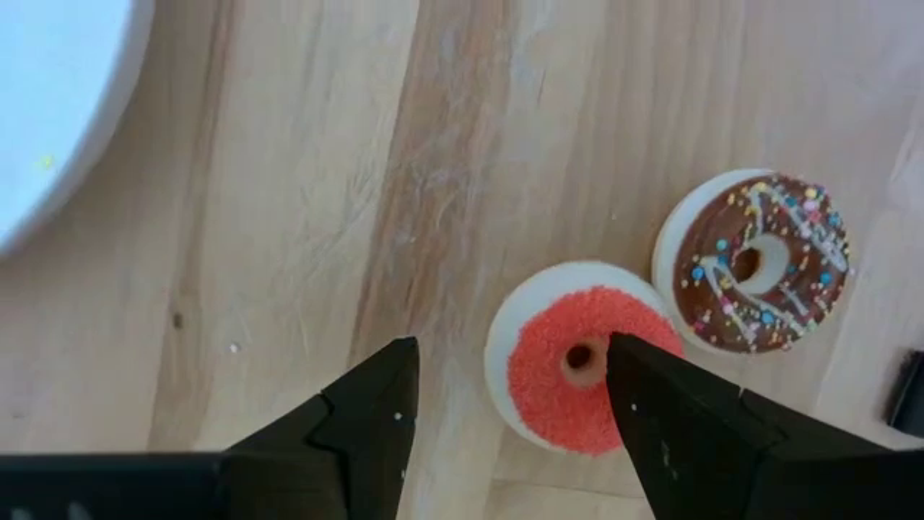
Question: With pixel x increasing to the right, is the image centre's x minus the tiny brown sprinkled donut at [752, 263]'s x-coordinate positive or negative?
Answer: negative

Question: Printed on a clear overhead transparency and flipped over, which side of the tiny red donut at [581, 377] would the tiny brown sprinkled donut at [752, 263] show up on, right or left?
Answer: left

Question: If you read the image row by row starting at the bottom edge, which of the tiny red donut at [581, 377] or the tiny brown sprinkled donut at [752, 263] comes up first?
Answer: the tiny red donut

